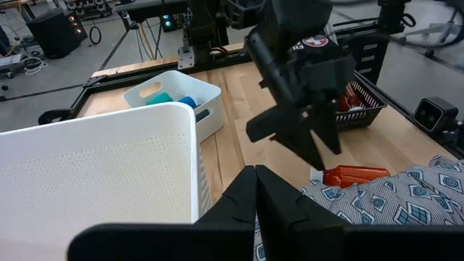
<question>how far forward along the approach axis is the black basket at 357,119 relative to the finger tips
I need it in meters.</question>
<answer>0.315 m.</answer>
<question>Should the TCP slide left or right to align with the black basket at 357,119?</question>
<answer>Right.</answer>
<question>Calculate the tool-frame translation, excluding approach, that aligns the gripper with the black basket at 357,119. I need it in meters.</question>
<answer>Right: 0.214 m; down: 0.068 m.</answer>
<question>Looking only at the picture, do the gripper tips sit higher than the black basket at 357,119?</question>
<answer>No.</answer>
